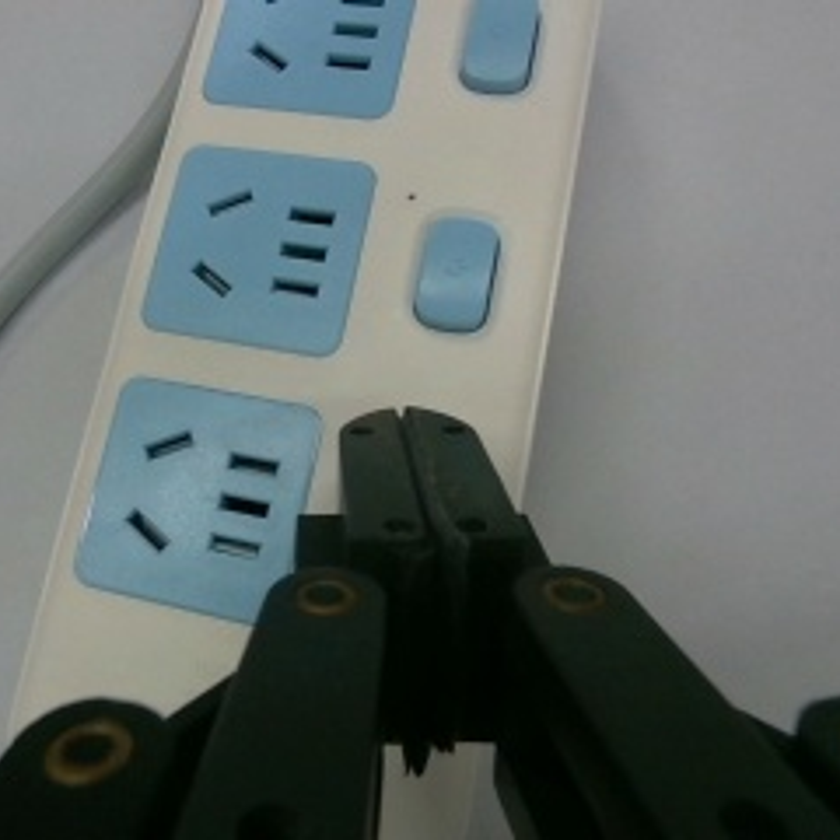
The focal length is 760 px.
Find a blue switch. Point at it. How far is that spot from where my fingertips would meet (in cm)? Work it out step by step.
Where the fingertips would meet: at (404, 471), depth ≈ 11.4 cm
Blue switch: at (456, 274), depth ≈ 11.8 cm
Forward = object depth − fingertip depth = 11.8 − 11.4 = 0.4 cm
Right of the fingertips ≈ 0.9 cm
Down from the fingertips ≈ -3.0 cm
Total distance = √(forward² + right² + down²) = √(0.4² + 0.9² + (-3.0)²) = 3.2 cm
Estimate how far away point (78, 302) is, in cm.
16.2
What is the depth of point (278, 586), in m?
0.07
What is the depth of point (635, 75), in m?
0.15
